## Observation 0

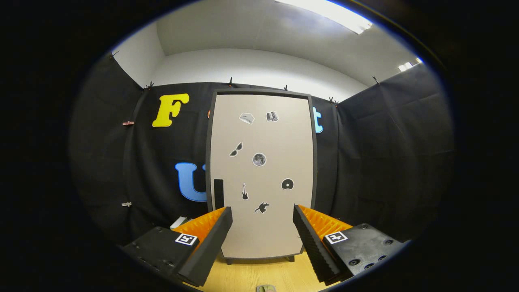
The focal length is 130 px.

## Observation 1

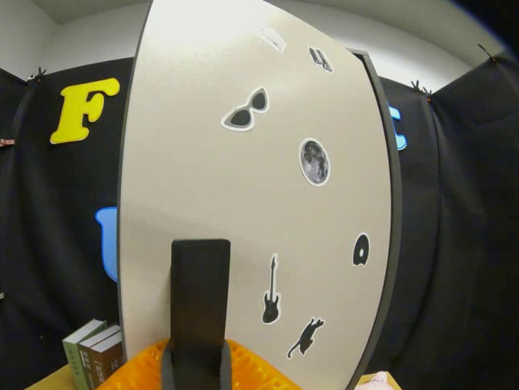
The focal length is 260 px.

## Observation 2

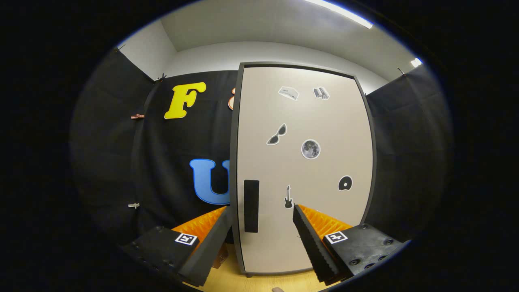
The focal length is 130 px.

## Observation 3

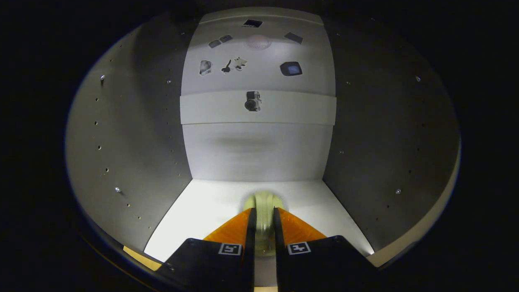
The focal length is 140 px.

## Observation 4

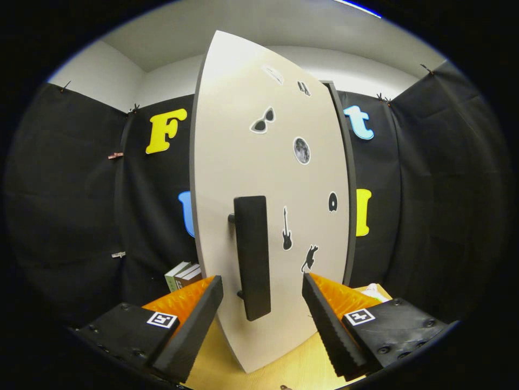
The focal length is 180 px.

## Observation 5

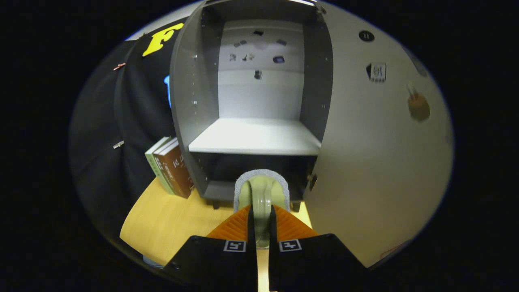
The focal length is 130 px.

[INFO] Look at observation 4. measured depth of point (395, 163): 873 millimetres.
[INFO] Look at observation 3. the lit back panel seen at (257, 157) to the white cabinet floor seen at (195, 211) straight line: 186 millimetres.
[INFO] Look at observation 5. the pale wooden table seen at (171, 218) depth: 364 millimetres.
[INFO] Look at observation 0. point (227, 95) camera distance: 433 millimetres.
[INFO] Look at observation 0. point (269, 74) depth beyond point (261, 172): 832 millimetres.
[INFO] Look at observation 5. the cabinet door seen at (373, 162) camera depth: 145 millimetres.
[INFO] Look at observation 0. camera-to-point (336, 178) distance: 1067 millimetres.
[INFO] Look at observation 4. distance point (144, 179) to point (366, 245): 1398 millimetres.
